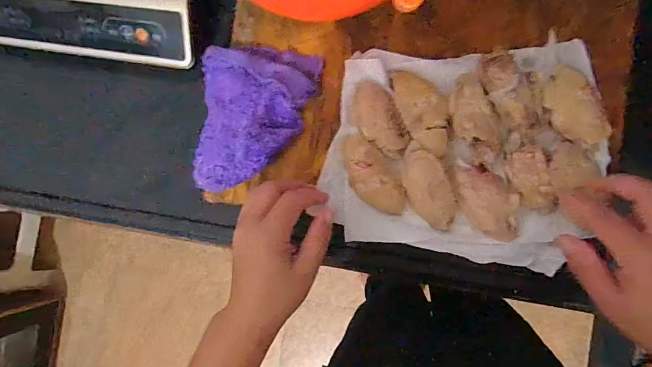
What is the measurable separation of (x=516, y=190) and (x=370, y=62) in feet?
0.560

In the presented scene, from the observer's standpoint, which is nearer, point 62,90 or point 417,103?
point 417,103

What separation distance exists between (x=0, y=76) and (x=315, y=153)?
447 mm

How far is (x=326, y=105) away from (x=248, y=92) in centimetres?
7.5

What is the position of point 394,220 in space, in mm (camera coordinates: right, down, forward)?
(62, 33, 348)

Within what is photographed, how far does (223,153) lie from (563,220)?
0.305 metres

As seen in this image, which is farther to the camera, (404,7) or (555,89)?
(555,89)

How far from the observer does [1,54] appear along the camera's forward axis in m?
0.501

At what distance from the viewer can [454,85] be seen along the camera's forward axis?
1.122 feet

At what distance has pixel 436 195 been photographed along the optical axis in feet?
1.083

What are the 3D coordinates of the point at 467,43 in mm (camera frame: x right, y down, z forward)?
(133, -131, 364)

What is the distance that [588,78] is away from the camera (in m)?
0.329

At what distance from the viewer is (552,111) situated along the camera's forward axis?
1.087 ft

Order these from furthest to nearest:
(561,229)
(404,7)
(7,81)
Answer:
(7,81) → (561,229) → (404,7)

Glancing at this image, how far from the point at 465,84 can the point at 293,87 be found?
0.155 metres

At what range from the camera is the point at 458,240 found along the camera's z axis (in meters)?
0.338

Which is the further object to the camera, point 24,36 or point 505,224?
point 24,36

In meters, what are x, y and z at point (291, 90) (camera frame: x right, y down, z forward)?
(-0.032, -0.087, 0.364)

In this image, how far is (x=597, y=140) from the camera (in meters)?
0.328

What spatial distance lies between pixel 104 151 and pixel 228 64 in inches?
13.59

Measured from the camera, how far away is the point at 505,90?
329 mm

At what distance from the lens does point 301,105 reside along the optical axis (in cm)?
36.7

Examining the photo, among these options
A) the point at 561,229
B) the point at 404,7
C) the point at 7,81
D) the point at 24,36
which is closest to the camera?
the point at 404,7
